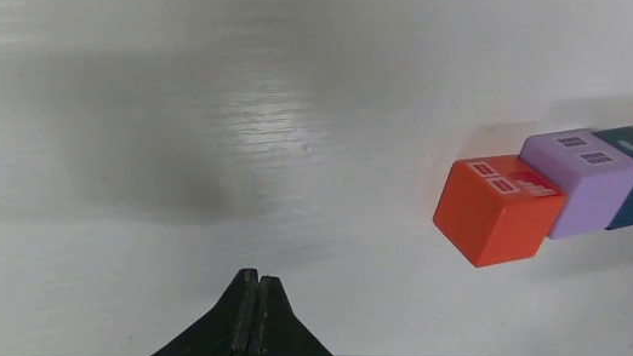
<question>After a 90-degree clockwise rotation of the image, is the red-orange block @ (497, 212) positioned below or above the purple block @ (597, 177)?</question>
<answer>above</answer>
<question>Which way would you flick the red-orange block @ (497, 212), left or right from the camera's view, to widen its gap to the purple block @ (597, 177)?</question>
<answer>left</answer>
